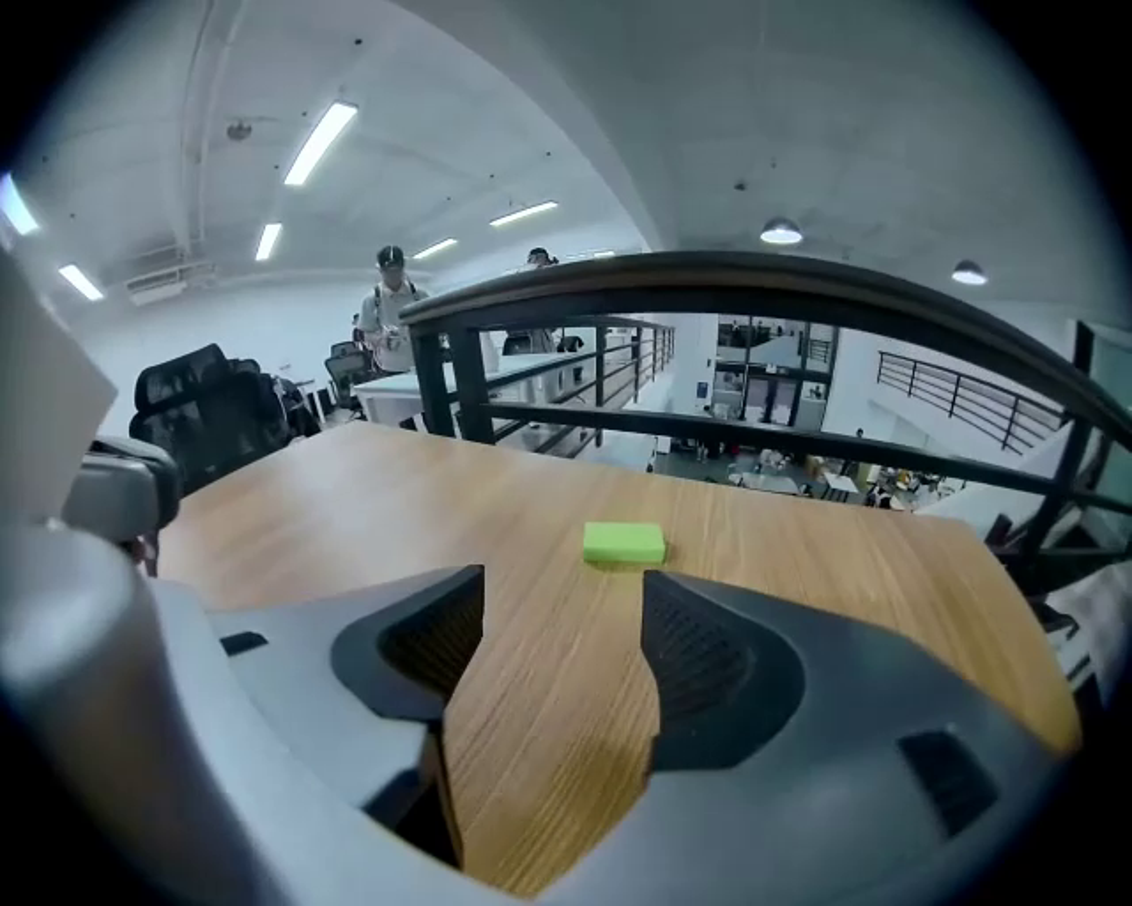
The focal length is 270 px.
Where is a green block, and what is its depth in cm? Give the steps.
Pixel: (623, 544)
Endpoints: (584, 542), (664, 542)
Size in the image = 664 - 584 = 80 px
True size ≈ 6.3 cm
Distance from the camera = focal length · true size / size in the image = 270 · 6.3 / 80 = 21.3 cm
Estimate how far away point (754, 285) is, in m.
0.257
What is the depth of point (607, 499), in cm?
27.1
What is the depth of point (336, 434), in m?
0.537
